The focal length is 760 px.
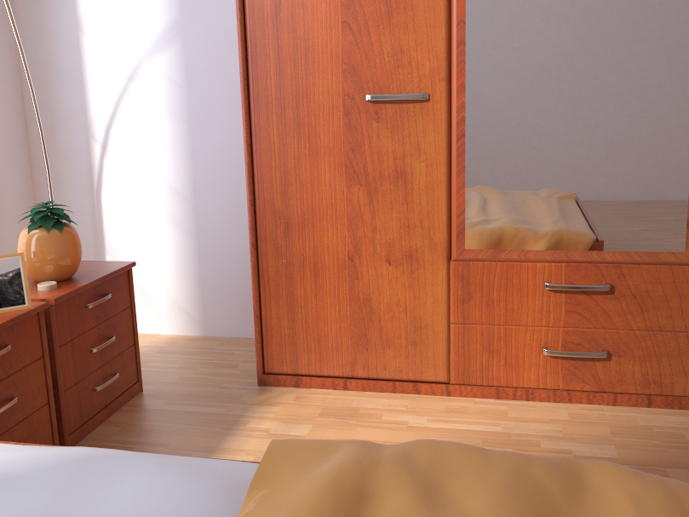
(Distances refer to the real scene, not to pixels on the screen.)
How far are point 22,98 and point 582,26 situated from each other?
6.84 ft

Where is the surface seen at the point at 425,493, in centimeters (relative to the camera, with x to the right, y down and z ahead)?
(12, 34, 111)

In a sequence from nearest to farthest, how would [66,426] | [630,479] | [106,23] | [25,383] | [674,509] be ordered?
[674,509]
[630,479]
[25,383]
[66,426]
[106,23]

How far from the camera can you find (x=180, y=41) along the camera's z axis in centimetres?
273

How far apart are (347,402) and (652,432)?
859 mm

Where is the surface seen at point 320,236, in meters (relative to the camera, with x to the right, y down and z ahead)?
(-0.07, -0.07, 2.30)

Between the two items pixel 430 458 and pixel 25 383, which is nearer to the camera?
pixel 430 458

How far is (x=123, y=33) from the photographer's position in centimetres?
277

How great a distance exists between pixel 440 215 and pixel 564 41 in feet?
1.91

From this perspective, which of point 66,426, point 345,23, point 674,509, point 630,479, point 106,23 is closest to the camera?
point 674,509

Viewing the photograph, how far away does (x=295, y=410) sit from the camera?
226cm

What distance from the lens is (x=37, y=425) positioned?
6.23 feet

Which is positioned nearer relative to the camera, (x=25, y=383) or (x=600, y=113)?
(x=25, y=383)

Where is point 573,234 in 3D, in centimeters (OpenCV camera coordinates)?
(65, -7, 213)

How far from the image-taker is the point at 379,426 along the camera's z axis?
6.99 ft

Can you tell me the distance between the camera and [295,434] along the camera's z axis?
6.87ft

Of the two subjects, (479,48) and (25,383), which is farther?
(479,48)

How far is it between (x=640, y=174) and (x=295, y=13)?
3.50 feet

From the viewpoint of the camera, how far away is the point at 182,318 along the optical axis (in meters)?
2.98

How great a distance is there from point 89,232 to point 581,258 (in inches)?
74.0

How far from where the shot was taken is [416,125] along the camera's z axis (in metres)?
2.16

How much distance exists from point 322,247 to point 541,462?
1.22 metres

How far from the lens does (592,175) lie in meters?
2.09
